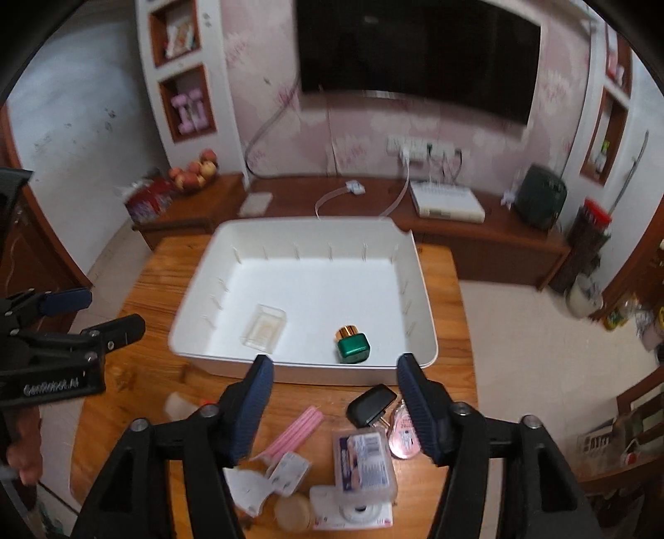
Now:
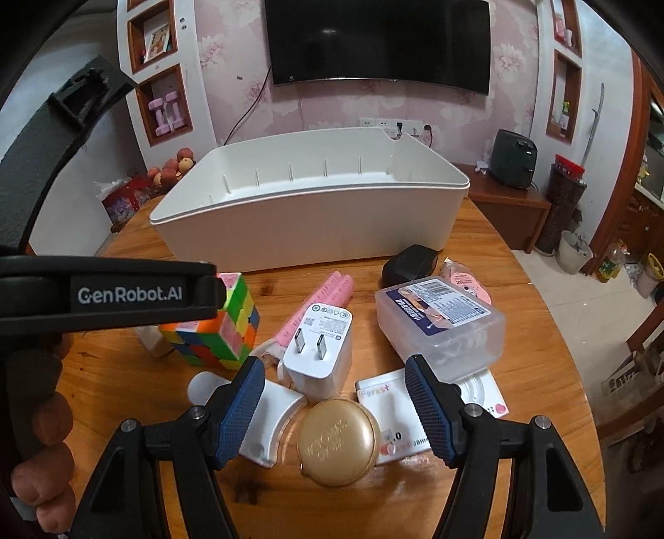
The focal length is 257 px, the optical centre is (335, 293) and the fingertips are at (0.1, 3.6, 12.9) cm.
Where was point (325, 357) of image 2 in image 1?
[289, 486]
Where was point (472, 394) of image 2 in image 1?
[371, 512]
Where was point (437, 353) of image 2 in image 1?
[347, 500]
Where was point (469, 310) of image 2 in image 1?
[378, 478]
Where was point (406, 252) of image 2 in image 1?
[371, 394]
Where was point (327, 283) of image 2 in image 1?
[304, 415]
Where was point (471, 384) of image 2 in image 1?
[373, 507]
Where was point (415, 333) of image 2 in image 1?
[340, 485]
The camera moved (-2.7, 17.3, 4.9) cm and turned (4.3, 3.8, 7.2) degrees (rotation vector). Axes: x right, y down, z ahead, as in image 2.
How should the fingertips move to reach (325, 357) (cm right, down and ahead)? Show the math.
Same point in image 1: (289, 486)
Lens distortion: too large to triangulate
Depth ≈ 12.8 cm
Right of the camera = (x - centre x) * depth / focal length = (325 - 335) * 12.8 / 257 = -0.5 cm
Down from the camera = (y - centre y) * depth / focal length = (357 - 293) * 12.8 / 257 = 3.2 cm
Offset = (right, down, depth) - fingertips = (-0.5, 3.2, 12.8) - (0.1, 3.6, 12.9) = (-0.6, -0.4, -0.1) cm
Between the fingers? yes
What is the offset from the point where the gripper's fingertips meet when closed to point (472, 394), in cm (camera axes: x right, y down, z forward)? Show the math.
Same point in image 1: (371, 512)
Lens distortion: too large to triangulate
Depth ≈ 12.7 cm
Right of the camera ≈ 8.1 cm
Down from the camera ≈ 6.0 cm
Offset = (right, down, depth) - fingertips = (8.1, 6.0, 12.7) - (0.1, 3.6, 12.9) = (8.0, 2.4, -0.2) cm
Between the fingers? no
